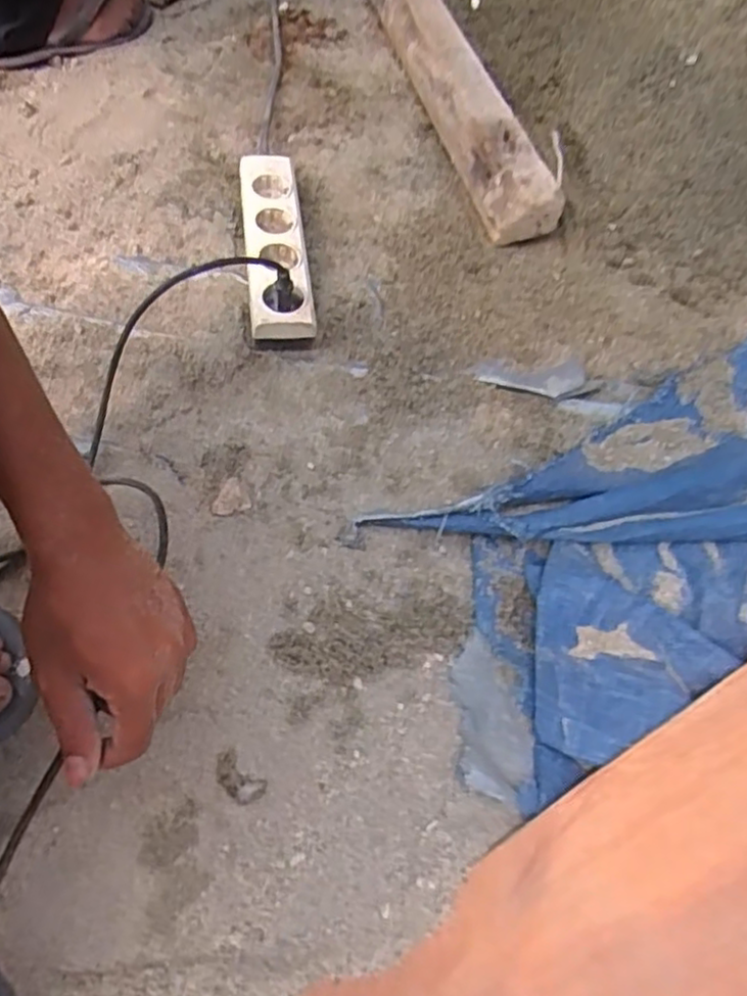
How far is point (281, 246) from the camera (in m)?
0.669
